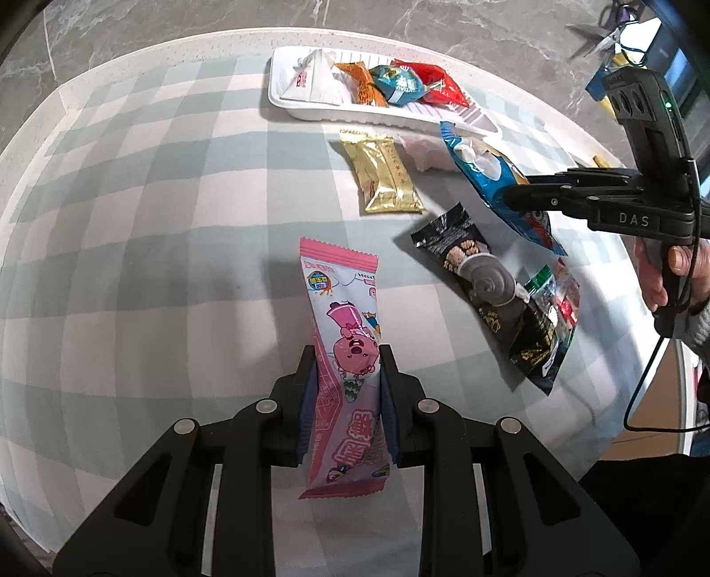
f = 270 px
Input: The point at (x=248, y=262) — depth in centimeters?
Output: 16.6 cm
Input: So how far away from us is the point at (x=362, y=91) in this picture in centimeters?
Output: 25.4 cm
Input: What depth would a depth sensor at the camera report for the point at (x=449, y=230) in centimeters?
Output: 17.8 cm
Input: Between the point at (x=362, y=91) and the point at (x=449, y=230), how far is it in centimeters?
Output: 20.2 cm
Input: What's the depth to the point at (x=261, y=382) in centimeters?
Output: 14.0 cm
Input: What's the depth of the point at (x=569, y=301) in this frame in centimeters?
Output: 19.6 cm
